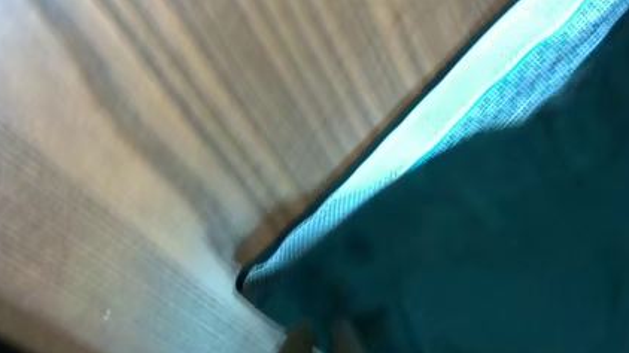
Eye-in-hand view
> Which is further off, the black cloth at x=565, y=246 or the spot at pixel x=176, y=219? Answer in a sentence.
My answer is the black cloth at x=565, y=246.
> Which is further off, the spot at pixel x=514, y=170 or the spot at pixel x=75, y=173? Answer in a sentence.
My answer is the spot at pixel x=514, y=170.
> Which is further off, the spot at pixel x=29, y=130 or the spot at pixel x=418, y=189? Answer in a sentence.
My answer is the spot at pixel x=418, y=189.
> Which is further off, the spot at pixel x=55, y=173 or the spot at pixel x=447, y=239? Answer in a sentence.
My answer is the spot at pixel x=447, y=239.
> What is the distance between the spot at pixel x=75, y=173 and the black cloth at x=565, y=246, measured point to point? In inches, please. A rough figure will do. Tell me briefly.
roughly 9 inches
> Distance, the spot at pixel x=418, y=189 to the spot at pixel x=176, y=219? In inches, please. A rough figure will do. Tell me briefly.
Roughly 4 inches.
